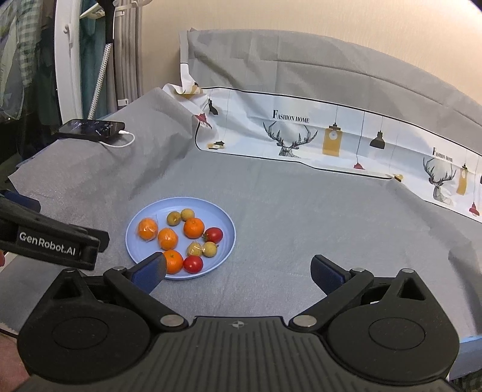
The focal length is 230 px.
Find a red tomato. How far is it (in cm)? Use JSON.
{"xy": [193, 263], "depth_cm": 33.6}
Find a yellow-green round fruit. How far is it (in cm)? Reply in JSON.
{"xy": [173, 219], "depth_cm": 41.7}
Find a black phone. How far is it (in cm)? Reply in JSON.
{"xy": [87, 130], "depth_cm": 37.7}
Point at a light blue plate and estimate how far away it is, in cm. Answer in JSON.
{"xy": [213, 216], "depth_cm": 44.6}
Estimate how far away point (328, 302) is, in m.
0.066
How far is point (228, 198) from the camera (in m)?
0.522
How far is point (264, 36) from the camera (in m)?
0.624
